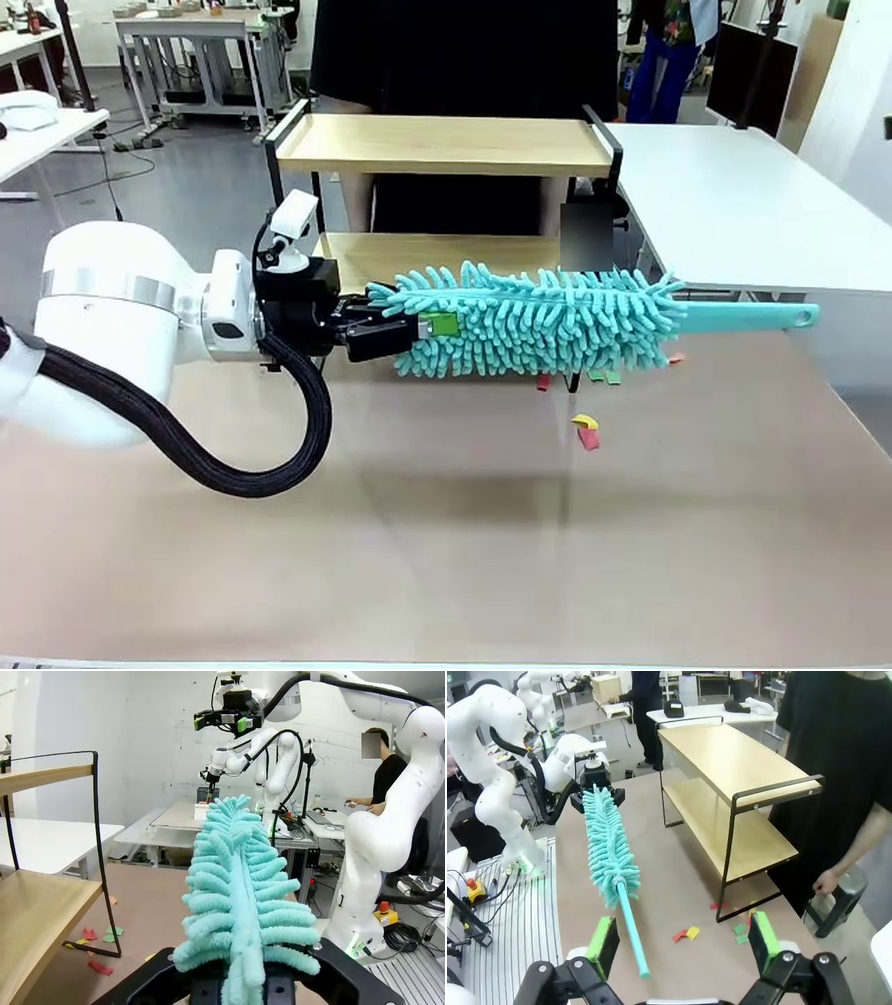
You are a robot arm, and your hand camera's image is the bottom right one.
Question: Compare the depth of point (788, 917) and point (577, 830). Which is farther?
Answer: point (577, 830)

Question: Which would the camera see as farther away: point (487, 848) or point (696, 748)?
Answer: point (487, 848)

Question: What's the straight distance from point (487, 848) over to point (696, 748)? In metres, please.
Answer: 2.299 m

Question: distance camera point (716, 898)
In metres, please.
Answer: 0.639 m

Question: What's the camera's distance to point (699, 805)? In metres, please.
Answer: 0.660 m

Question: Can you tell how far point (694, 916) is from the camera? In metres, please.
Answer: 0.615 m

